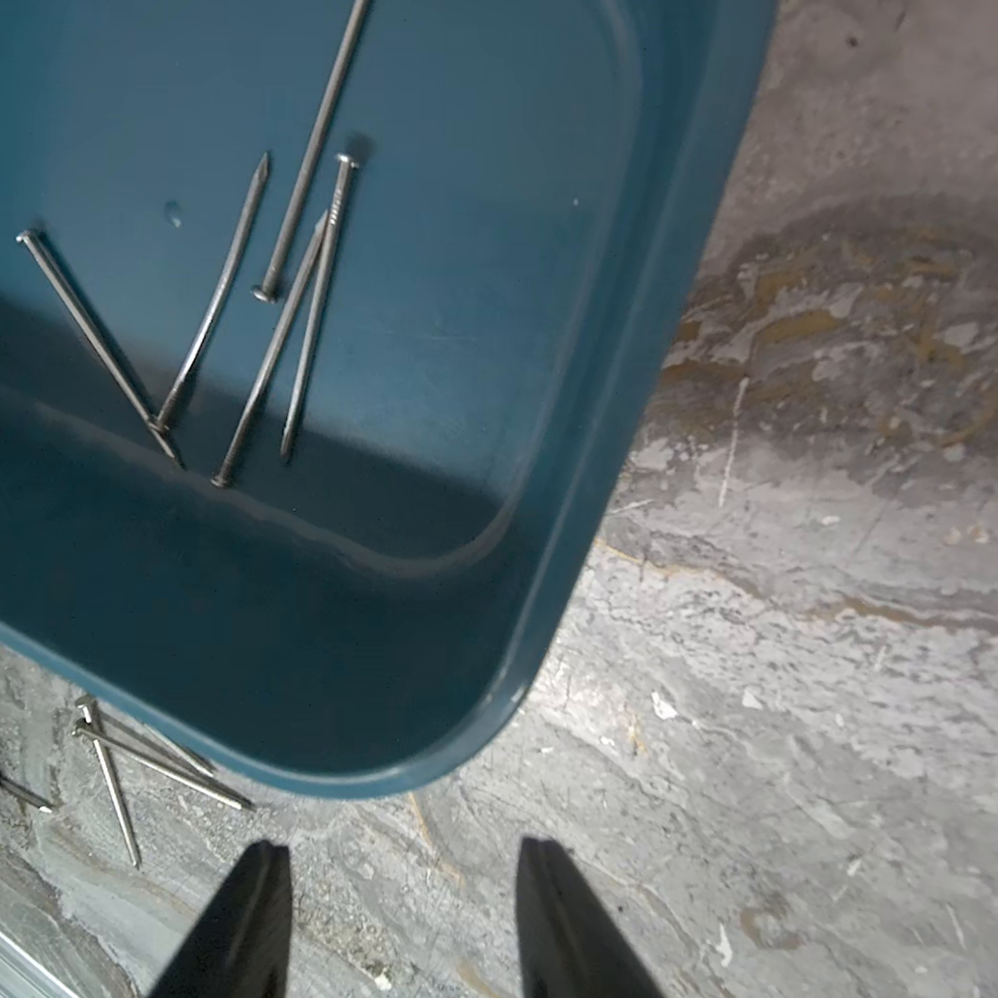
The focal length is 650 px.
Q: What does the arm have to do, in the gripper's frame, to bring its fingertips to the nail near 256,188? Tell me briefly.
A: 0.043 meters left, 0.082 meters up and 0.119 meters forward to get there.
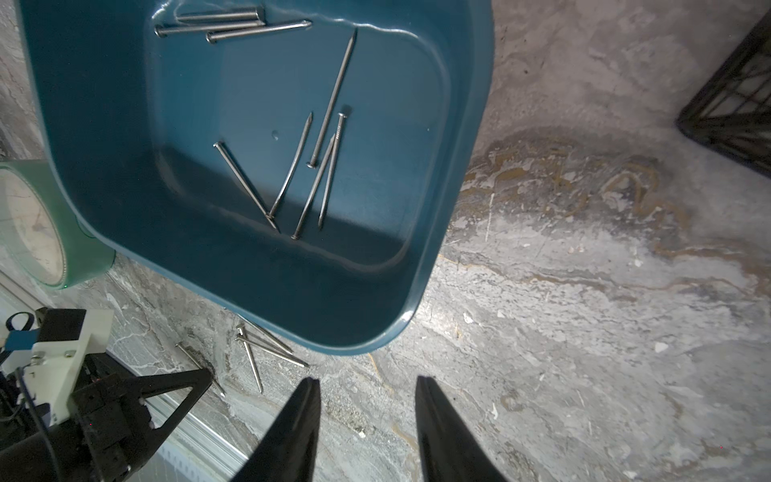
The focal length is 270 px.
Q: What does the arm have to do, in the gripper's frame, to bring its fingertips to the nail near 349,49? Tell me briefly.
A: 0.014 meters left, 0.107 meters up and 0.101 meters forward to get there.
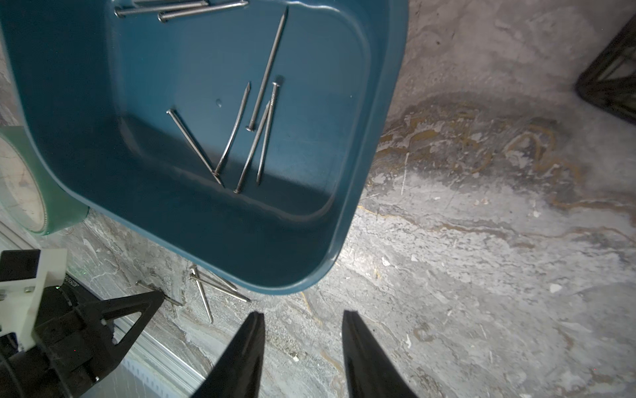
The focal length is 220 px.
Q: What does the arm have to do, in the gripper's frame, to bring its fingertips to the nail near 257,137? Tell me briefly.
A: 0.046 meters left, 0.046 meters up and 0.128 meters forward to get there.
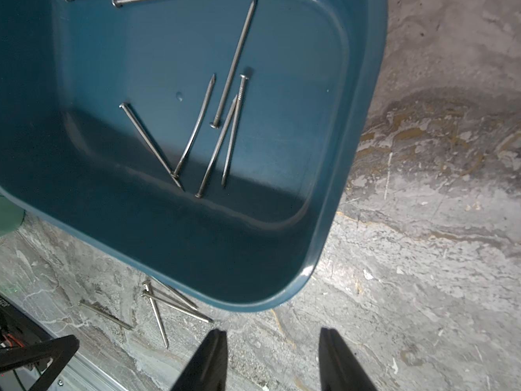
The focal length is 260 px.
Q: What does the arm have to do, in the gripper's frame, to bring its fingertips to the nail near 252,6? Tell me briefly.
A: 0.020 meters left, 0.113 meters up and 0.145 meters forward to get there.
